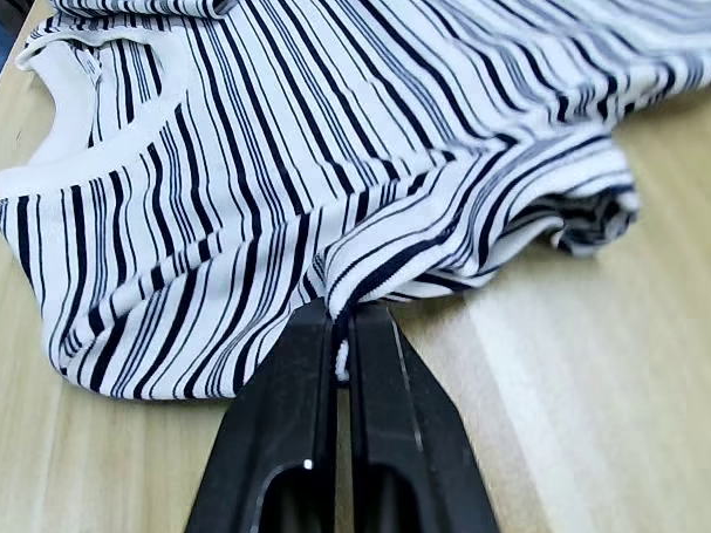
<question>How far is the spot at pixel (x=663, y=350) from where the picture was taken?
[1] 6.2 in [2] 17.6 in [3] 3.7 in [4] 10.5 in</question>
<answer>[3] 3.7 in</answer>
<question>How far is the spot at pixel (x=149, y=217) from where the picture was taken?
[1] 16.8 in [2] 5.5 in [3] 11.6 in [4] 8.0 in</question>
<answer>[2] 5.5 in</answer>
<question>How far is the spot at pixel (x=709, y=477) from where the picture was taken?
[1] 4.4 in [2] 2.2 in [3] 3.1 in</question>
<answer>[3] 3.1 in</answer>
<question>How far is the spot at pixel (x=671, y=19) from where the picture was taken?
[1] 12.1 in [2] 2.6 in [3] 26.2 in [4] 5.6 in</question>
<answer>[4] 5.6 in</answer>
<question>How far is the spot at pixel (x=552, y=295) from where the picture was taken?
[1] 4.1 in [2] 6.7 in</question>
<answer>[1] 4.1 in</answer>
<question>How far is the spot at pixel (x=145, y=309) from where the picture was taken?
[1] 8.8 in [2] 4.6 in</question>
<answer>[2] 4.6 in</answer>
